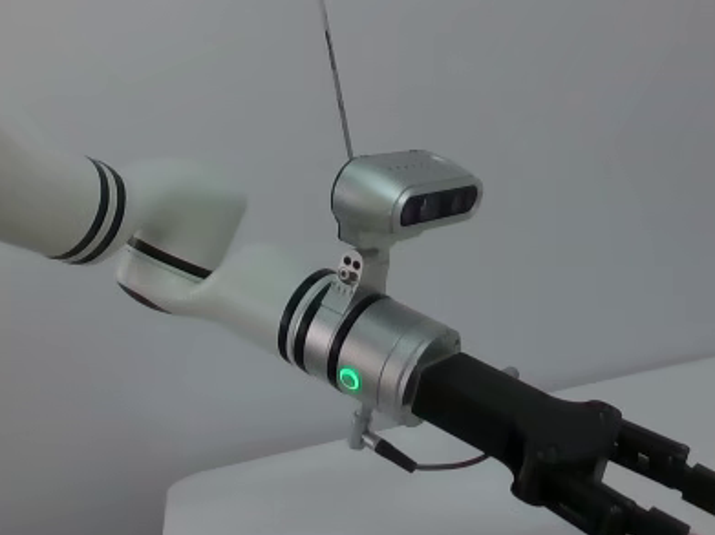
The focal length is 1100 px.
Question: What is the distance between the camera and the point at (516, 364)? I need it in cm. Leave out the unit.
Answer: 92.5

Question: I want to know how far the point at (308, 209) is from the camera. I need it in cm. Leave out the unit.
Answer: 88.0

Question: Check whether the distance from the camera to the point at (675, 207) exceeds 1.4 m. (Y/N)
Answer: N

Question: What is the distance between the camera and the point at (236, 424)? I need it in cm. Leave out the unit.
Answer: 89.8

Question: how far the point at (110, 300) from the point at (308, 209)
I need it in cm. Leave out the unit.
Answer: 17.0

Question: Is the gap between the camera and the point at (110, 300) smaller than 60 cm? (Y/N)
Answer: N

